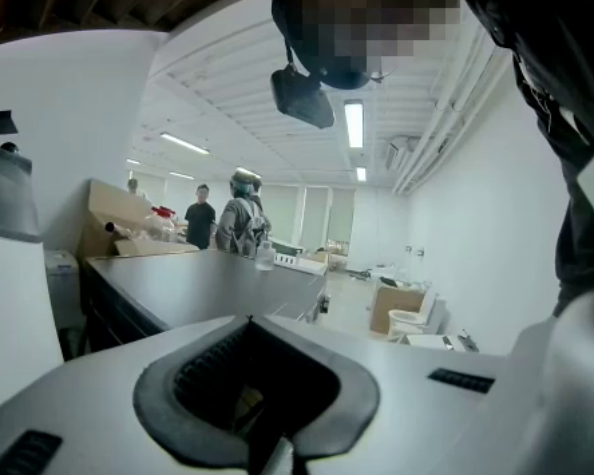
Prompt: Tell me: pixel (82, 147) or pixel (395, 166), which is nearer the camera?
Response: Pixel (82, 147) is in front.

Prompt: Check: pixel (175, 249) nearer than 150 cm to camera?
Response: yes

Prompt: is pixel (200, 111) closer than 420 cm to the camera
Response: yes

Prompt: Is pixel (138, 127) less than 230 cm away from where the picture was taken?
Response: no

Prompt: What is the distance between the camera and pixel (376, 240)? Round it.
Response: 498 cm from the camera.

